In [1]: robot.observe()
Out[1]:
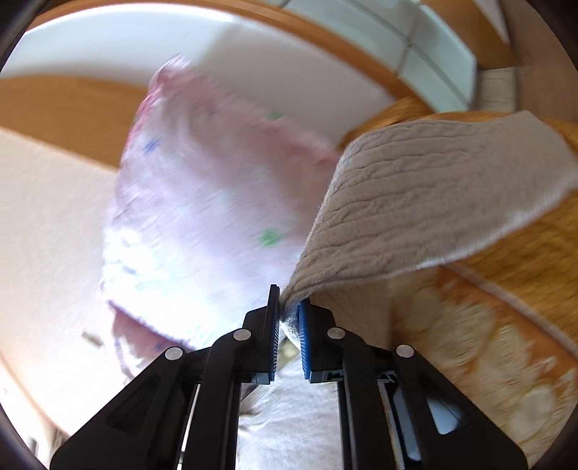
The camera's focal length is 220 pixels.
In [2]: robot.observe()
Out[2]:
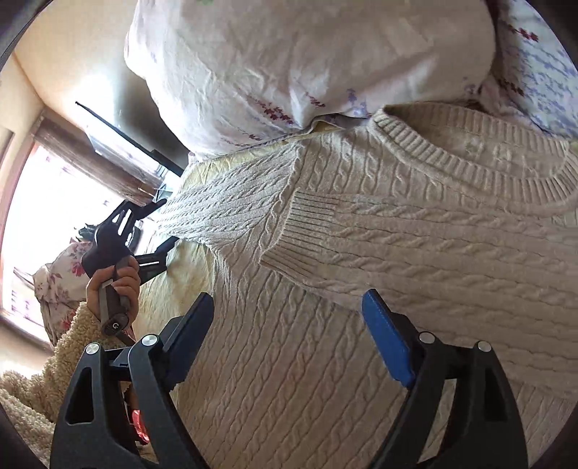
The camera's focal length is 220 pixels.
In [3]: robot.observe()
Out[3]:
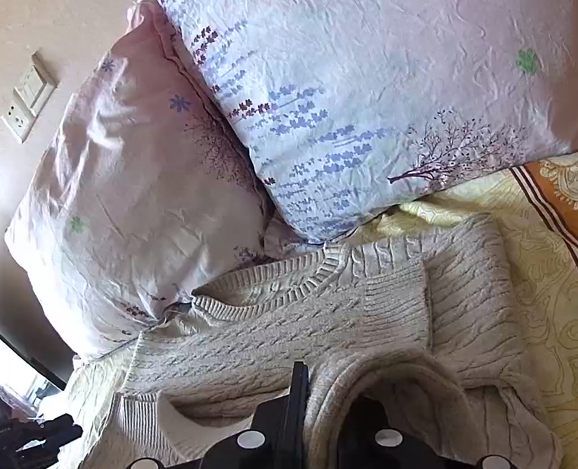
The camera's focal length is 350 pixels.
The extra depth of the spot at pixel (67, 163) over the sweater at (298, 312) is 8.7 cm.
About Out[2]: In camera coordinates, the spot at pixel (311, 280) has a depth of 14.7 cm.
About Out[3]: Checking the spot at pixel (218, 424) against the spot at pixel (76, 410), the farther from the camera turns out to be the spot at pixel (76, 410).
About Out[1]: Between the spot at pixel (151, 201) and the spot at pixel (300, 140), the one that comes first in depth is the spot at pixel (151, 201).
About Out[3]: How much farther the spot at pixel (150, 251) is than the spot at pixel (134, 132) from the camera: 5.4 cm.
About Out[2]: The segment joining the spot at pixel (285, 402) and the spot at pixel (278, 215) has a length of 14.8 cm.
